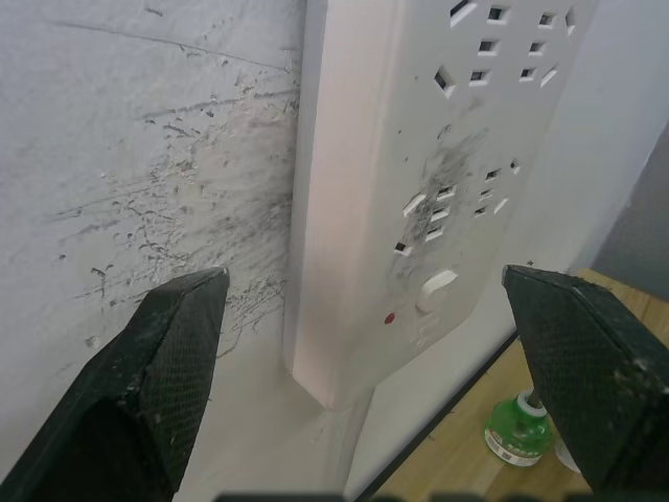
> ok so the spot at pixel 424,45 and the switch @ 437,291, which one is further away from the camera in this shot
switch @ 437,291
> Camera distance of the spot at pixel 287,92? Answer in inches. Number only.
4.0
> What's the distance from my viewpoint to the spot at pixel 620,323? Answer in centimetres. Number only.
6.9
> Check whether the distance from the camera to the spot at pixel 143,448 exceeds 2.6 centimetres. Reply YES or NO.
YES
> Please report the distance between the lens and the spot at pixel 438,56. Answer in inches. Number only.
3.3
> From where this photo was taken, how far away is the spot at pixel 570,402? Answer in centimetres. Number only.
7.5
